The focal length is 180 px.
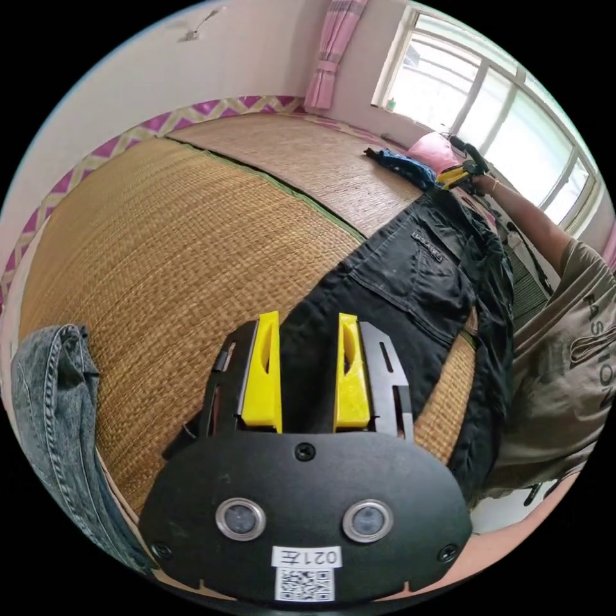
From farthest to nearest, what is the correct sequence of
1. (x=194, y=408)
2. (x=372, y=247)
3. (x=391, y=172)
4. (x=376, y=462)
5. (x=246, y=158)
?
(x=391, y=172) > (x=246, y=158) > (x=372, y=247) > (x=194, y=408) > (x=376, y=462)

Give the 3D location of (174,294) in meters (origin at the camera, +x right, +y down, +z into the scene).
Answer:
(-0.144, -0.020, 0.159)

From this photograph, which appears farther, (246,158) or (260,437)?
(246,158)

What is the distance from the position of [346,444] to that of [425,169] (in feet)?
2.88

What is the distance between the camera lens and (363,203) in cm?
30.3

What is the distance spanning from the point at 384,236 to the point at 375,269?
8.8 centimetres

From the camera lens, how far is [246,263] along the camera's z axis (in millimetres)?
191

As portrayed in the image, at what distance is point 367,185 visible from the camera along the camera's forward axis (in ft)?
1.18

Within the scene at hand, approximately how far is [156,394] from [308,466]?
6.21 inches

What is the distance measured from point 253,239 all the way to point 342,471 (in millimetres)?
233

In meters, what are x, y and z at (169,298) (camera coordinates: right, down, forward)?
(-0.149, -0.016, 0.157)

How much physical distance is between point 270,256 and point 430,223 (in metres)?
0.38

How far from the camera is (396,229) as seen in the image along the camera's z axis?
0.939ft

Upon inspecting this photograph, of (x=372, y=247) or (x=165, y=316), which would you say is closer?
(x=165, y=316)

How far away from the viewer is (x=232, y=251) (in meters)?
0.20

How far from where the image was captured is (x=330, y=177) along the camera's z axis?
1.107 ft

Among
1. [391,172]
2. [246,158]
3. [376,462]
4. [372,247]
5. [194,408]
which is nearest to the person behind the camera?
[376,462]

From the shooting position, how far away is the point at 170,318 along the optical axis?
0.15 m

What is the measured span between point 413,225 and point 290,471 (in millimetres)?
418

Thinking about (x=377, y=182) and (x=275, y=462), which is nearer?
(x=275, y=462)

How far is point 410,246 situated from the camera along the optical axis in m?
0.27

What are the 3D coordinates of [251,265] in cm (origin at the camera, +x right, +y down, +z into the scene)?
(-6.5, -5.3, 19.1)

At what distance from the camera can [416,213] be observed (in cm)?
34.6
